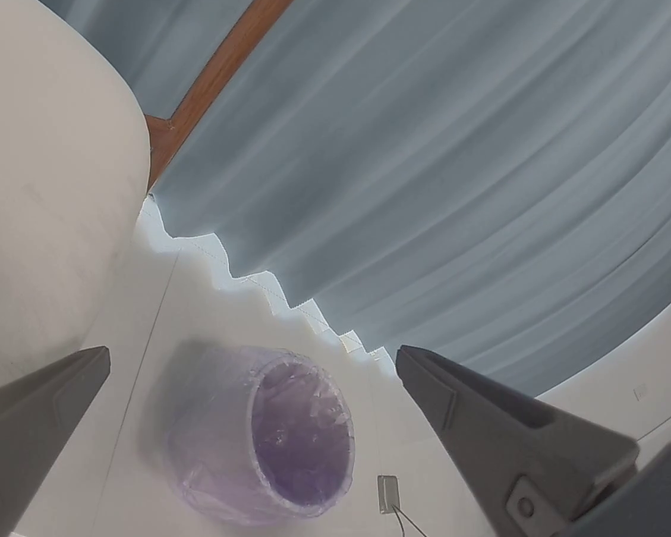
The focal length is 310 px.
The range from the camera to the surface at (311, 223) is twenty-six inches.
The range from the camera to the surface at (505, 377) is fifty-eight inches.
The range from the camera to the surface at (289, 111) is eighteen inches.
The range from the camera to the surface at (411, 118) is twenty-one inches.
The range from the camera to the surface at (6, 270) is three inches.
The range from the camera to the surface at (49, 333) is three inches.
